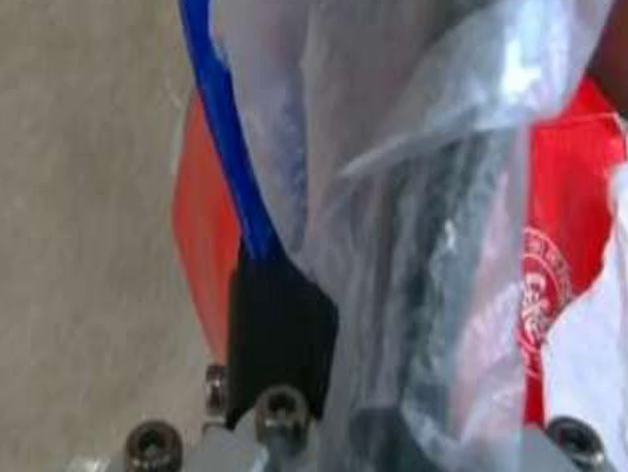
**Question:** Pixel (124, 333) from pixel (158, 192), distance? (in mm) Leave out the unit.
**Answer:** 80

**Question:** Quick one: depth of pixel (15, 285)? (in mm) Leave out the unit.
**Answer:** 429

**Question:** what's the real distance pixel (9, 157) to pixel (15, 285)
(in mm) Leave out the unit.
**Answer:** 67

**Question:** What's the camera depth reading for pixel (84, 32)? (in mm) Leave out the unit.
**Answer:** 455

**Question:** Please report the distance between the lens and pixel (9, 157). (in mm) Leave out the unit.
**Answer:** 433

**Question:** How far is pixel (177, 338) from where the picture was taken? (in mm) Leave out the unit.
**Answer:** 463

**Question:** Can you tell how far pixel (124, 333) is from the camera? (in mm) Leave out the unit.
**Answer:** 451

